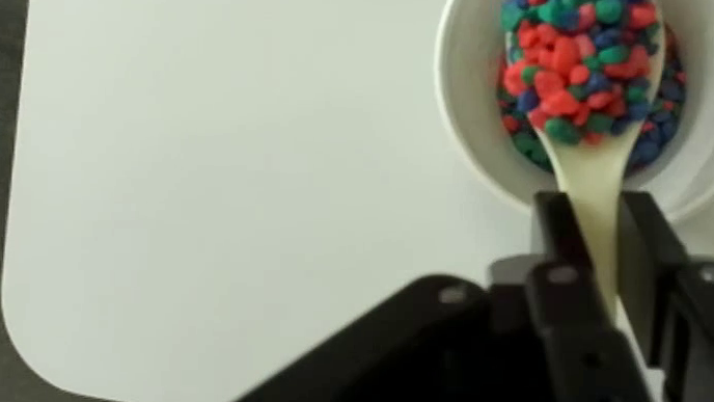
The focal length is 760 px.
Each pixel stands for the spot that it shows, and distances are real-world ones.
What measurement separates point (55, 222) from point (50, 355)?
63 millimetres

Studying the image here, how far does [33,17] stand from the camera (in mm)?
366

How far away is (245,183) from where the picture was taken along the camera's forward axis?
0.343m

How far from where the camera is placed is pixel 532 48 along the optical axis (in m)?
0.172

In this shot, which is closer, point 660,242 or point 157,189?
point 660,242

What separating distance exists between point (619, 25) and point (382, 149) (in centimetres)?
16.8

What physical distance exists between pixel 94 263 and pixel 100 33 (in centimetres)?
10.5

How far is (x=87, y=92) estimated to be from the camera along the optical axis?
36.1 centimetres

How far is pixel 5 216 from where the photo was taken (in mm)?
1255

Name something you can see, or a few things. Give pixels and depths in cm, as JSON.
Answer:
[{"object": "pale cream-white plastic spoon", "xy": [592, 176], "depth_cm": 16.6}]

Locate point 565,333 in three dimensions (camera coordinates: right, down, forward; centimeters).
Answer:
(2.8, 1.8, 10.1)

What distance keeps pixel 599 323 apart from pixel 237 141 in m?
0.255

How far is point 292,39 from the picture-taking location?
33.2 centimetres

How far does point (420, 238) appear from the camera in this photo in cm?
32.4

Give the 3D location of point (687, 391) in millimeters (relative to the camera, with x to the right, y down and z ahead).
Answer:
(54, 31, 121)

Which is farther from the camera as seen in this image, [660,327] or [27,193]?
[27,193]

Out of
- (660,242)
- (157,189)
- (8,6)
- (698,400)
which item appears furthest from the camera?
(8,6)

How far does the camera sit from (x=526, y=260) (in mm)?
143
